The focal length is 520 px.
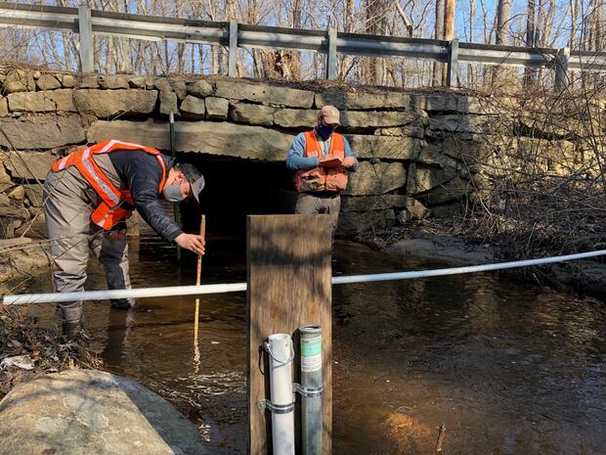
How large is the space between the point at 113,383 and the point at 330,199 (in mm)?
3420

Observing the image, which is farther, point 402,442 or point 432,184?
point 432,184

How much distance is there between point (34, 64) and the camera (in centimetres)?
841

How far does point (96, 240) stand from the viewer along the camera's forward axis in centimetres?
458

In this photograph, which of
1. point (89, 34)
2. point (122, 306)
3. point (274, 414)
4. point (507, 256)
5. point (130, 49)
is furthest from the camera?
point (130, 49)

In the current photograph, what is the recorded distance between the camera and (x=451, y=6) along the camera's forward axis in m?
12.0

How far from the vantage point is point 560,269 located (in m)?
6.40

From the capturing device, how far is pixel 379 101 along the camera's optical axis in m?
9.02

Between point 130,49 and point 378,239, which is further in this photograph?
point 130,49

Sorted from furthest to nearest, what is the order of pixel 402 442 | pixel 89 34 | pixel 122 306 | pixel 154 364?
1. pixel 89 34
2. pixel 122 306
3. pixel 154 364
4. pixel 402 442

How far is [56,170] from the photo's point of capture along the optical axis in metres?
4.05

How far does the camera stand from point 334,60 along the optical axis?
9.34m

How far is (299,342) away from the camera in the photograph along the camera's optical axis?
85.8 inches

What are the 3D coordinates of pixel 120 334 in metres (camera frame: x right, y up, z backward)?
(-1.56, -0.91, -4.50)

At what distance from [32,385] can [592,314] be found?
5.00 meters

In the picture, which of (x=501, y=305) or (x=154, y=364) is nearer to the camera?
(x=154, y=364)

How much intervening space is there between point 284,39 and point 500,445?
7.82 m

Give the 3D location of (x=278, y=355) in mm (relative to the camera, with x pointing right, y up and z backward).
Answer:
(-99, -511, -2092)

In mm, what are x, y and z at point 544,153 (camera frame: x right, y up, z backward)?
(3999, 1228, -8664)

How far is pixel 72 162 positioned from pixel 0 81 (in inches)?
196

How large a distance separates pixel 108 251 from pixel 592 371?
408 centimetres

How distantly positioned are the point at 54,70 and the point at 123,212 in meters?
5.00

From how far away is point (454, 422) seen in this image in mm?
3145
